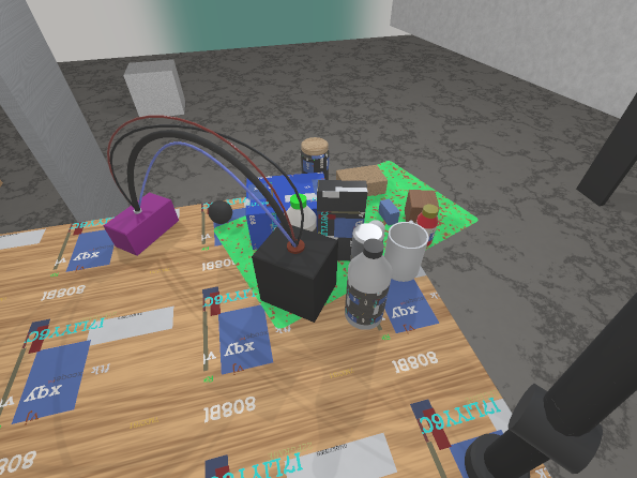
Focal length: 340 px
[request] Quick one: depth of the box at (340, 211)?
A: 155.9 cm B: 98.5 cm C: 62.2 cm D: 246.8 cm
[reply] C
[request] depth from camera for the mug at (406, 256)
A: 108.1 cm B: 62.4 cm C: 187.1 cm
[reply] B
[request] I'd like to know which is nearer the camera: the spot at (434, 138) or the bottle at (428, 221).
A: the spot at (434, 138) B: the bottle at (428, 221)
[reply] B
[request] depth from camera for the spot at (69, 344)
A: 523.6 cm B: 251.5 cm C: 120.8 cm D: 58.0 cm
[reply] D
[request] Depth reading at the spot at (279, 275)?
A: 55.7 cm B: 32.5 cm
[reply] A
